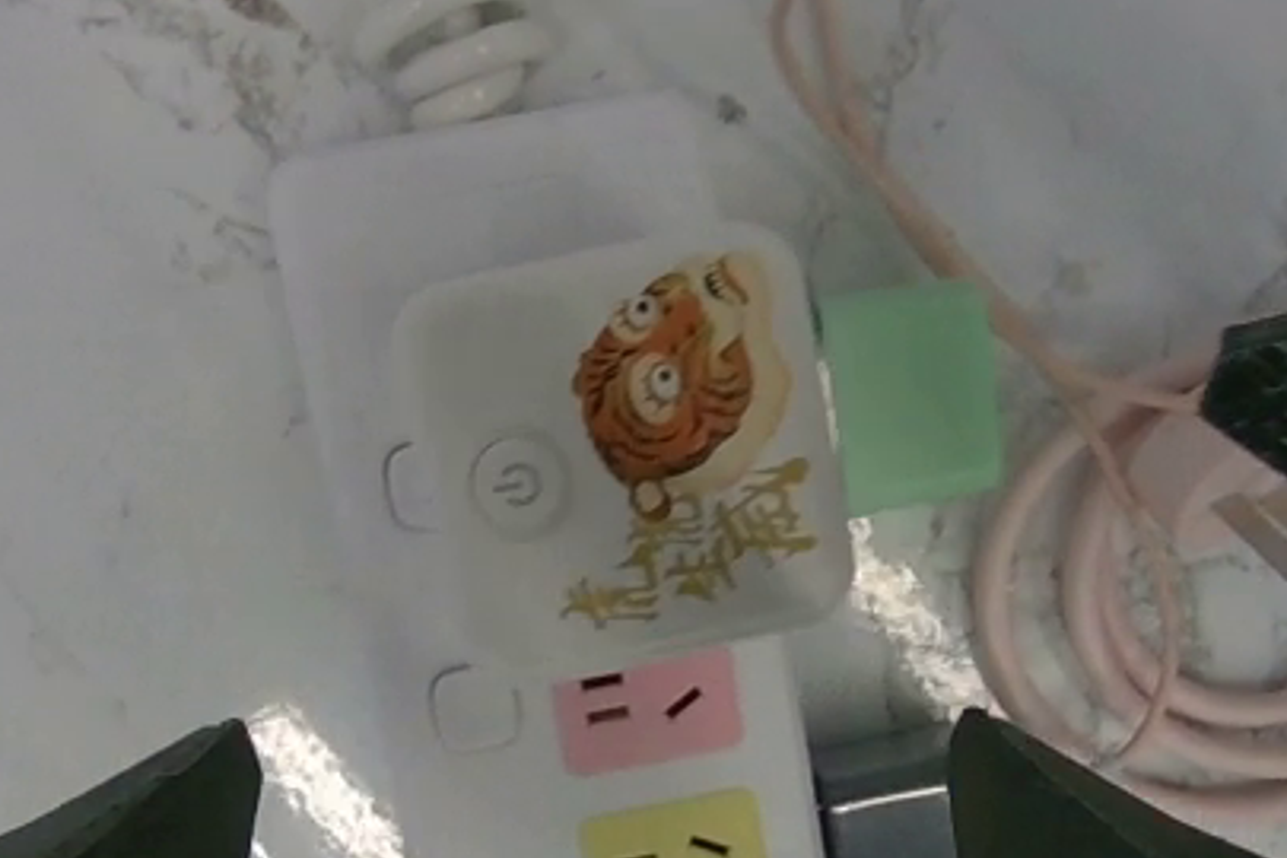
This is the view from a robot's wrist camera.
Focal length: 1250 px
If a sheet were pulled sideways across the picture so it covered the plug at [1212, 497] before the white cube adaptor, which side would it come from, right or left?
right
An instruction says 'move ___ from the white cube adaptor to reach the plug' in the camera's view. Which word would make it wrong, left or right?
left
